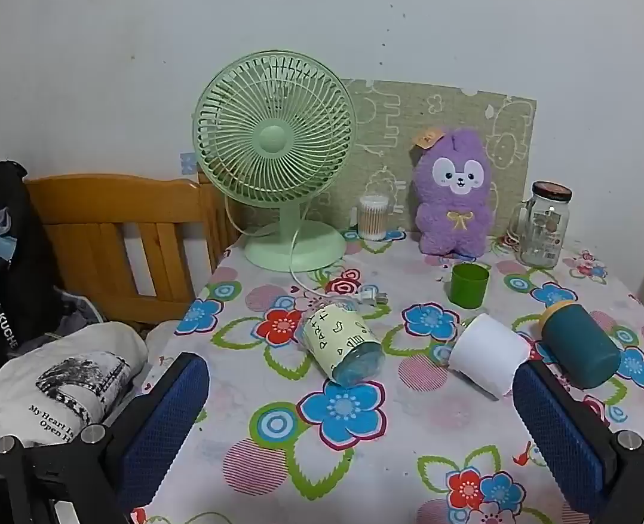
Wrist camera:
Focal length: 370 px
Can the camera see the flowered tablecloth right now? Yes.
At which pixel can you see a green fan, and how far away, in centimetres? x=275, y=156, 44.7 centimetres
